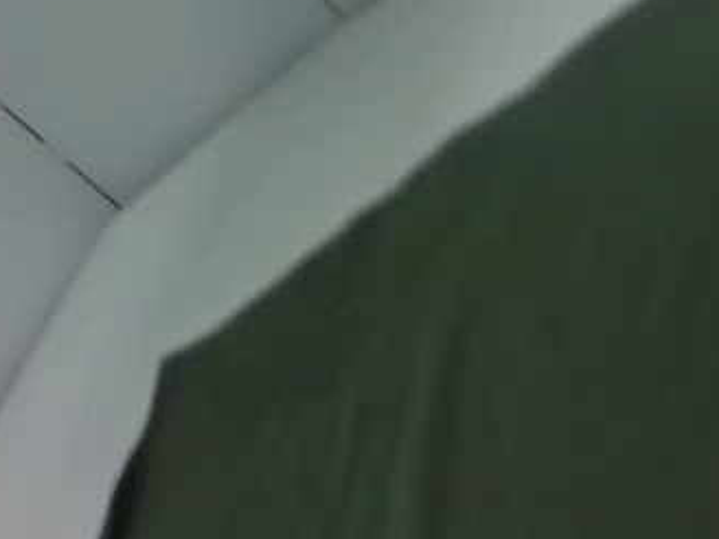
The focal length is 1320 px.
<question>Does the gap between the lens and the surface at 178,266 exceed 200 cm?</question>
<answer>no</answer>
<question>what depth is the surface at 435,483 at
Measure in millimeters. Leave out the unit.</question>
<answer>533</answer>
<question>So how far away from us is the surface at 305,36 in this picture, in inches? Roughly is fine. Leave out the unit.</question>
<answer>48</answer>
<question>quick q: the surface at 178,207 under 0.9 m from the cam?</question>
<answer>no</answer>
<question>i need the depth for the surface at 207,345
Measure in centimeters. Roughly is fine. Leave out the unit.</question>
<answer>88</answer>
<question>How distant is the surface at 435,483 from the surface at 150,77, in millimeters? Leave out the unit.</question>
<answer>859</answer>
